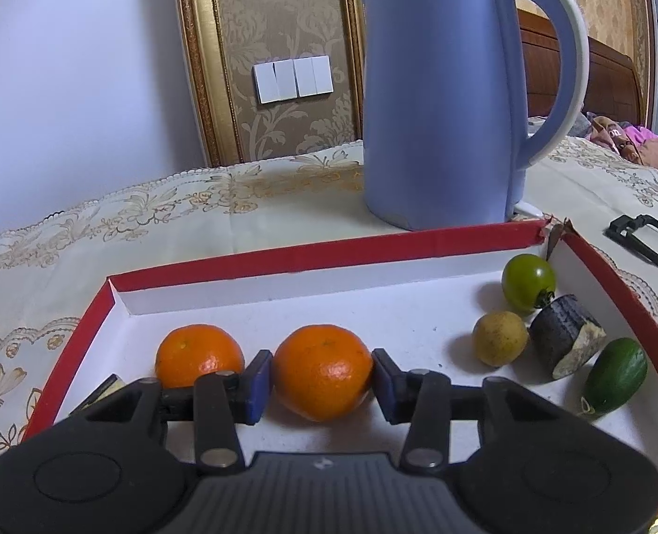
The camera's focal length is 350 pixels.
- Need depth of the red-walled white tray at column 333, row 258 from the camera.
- I'd say 21 centimetres.
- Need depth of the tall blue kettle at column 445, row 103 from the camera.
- I'd say 22 centimetres.
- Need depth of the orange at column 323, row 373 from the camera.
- I'd say 12 centimetres.
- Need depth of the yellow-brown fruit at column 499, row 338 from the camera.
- I'd say 15 centimetres.
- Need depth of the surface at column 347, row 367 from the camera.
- I'd say 13 centimetres.
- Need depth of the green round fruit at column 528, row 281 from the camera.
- I'd say 17 centimetres.
